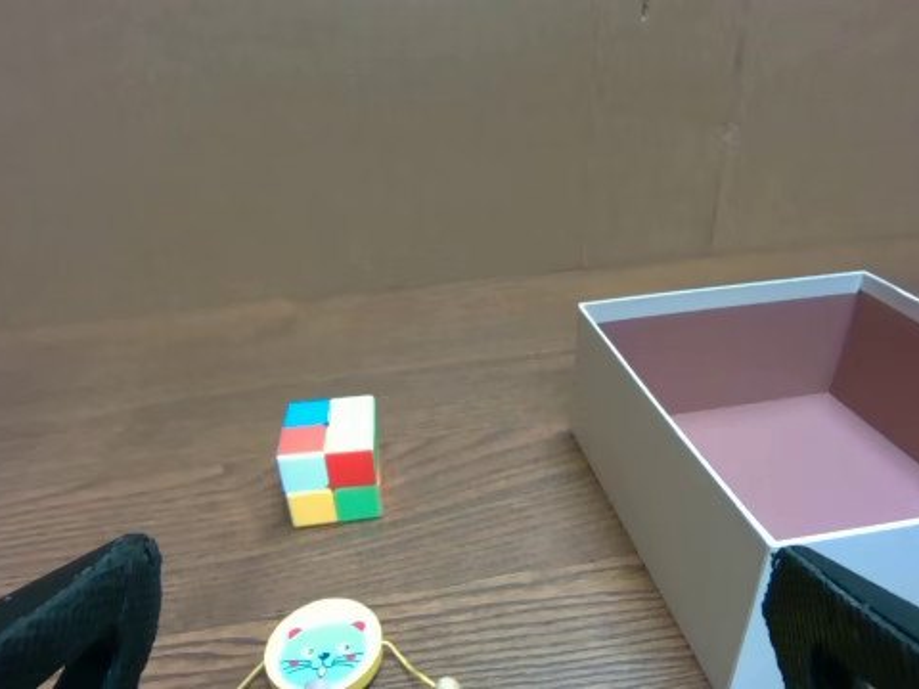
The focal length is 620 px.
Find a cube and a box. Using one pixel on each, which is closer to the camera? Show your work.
Cube: at (326, 441), depth ~ 32.2 cm
Box: at (803, 414), depth ~ 41.1 cm
Comparison: 32.2 < 41.1
Closer: cube
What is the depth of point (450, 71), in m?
0.53
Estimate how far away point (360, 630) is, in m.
0.27
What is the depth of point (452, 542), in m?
0.33
